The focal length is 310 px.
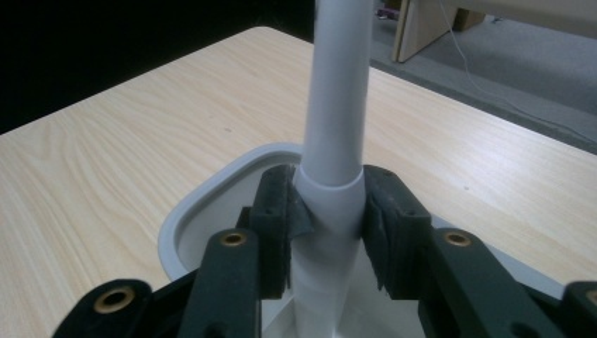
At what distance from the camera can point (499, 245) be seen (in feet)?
0.738

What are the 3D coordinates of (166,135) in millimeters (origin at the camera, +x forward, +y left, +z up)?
(326, 140, 35)

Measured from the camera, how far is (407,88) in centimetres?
37.0

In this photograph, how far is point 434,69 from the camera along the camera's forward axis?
1535mm

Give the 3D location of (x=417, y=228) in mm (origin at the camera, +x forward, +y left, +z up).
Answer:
(73, -29, -14)

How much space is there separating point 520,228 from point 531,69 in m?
1.694

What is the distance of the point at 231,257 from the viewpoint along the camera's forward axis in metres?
0.063

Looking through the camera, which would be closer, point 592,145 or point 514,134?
point 514,134

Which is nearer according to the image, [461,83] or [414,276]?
[414,276]

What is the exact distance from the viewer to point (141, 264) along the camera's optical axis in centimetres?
22.7

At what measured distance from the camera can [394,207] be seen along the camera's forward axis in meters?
0.077

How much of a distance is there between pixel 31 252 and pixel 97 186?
0.229ft

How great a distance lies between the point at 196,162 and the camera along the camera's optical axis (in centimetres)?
29.7

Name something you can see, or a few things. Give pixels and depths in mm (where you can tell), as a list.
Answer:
- pale grey rod (337,113)
- white holder (204,204): 126 mm

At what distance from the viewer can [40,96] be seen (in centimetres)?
51.0

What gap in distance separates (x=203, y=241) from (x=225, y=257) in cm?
6.7

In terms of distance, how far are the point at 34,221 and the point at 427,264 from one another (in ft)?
1.036

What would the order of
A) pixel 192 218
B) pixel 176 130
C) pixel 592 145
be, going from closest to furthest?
1. pixel 192 218
2. pixel 176 130
3. pixel 592 145
